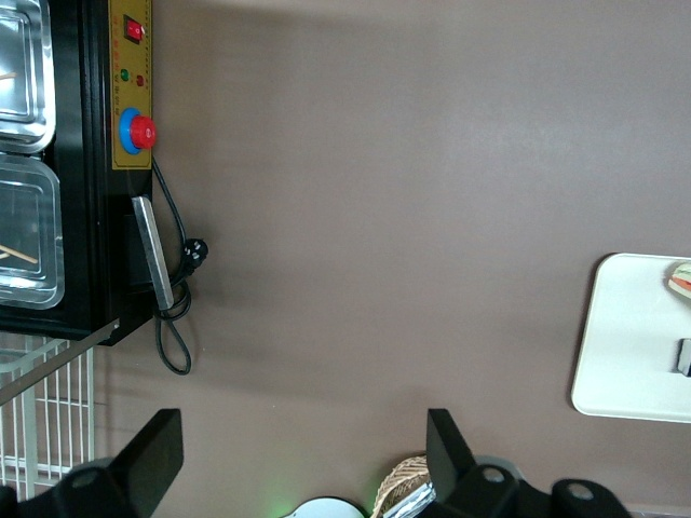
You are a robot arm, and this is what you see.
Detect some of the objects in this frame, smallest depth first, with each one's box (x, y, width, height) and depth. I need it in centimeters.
black electric machine: [0, 0, 155, 344], 45.8 cm
clear plastic tray: [0, 155, 64, 154], 49.1 cm
black power cord: [152, 159, 56, 217], 58.0 cm
white tray: [572, 254, 119, 169], 60.4 cm
wicker basket: [371, 455, 59, 63], 63.1 cm
white wire basket: [0, 333, 94, 168], 69.9 cm

